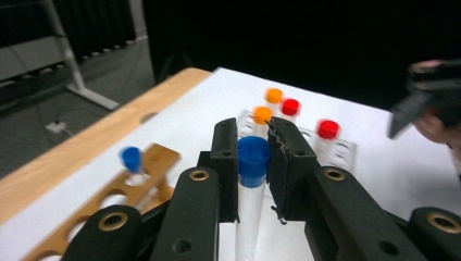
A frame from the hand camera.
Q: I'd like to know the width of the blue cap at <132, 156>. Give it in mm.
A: 15 mm
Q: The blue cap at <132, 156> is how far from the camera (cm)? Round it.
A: 19 cm
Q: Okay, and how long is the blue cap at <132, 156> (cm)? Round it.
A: 2 cm
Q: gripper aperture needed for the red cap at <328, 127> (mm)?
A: 18 mm
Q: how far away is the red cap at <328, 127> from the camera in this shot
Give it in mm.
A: 228 mm
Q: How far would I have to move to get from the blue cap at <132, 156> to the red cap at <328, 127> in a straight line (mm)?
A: 181 mm
